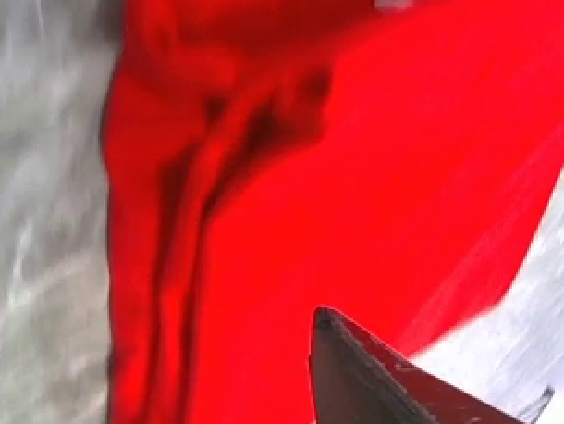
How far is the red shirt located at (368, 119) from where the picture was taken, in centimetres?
Roughly 20.3 centimetres from the viewpoint.
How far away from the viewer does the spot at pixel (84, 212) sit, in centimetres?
Depth: 19.9 centimetres.
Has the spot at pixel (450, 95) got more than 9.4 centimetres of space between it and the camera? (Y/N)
Y
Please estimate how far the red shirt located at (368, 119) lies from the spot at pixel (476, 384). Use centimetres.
The distance is about 47.5 centimetres.
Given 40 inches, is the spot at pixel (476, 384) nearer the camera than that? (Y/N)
Y
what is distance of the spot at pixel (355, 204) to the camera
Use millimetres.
About 235 millimetres from the camera.
